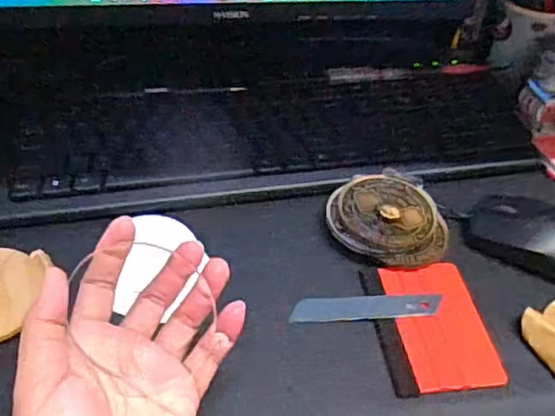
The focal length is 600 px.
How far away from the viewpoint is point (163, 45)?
1.741ft

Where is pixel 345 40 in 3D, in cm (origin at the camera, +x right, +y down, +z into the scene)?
(6.4, -15.7, 56.6)

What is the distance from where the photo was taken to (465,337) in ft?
1.31

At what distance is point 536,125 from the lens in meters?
0.55

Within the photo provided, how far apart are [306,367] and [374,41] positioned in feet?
1.08

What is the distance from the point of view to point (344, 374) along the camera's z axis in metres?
0.38

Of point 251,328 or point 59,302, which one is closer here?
point 59,302

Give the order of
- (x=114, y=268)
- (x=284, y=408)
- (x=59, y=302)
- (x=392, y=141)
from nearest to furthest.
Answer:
(x=59, y=302) < (x=114, y=268) < (x=284, y=408) < (x=392, y=141)

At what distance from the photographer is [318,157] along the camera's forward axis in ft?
1.65

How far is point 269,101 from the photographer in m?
0.53

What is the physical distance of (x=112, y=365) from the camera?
0.29 m

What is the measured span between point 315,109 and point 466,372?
259 millimetres

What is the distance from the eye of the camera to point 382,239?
44.5 centimetres

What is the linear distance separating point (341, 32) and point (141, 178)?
23.3 cm

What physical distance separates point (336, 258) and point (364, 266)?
2.1cm

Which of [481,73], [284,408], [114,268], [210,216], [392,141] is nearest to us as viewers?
[114,268]

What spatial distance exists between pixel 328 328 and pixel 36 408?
20.7 centimetres

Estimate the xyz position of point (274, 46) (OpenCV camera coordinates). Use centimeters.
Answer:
(-0.2, -14.5, 54.2)

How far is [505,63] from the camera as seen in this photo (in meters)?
0.59

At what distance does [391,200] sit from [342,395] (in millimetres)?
162

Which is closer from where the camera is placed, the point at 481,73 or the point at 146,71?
the point at 146,71

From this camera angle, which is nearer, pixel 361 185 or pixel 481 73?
pixel 361 185

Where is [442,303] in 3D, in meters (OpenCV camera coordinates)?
(0.113, 0.065, 0.416)
